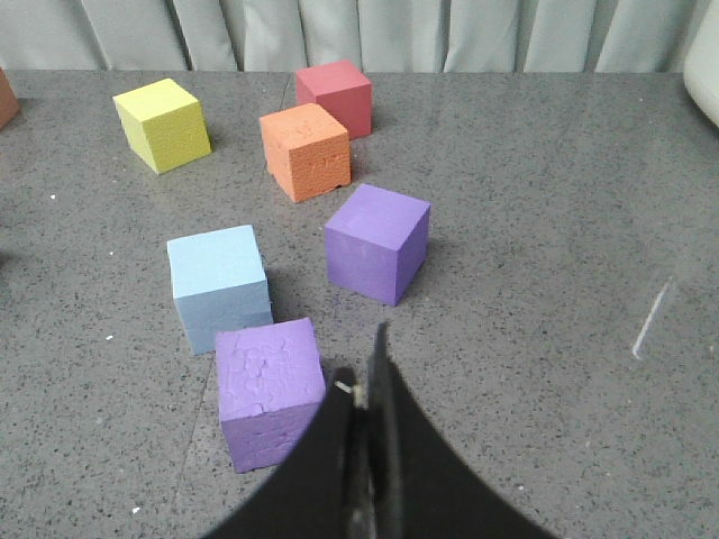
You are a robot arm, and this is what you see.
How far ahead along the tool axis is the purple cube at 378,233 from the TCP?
278 mm
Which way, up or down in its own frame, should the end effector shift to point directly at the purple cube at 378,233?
Down
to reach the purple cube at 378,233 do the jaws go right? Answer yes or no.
Yes
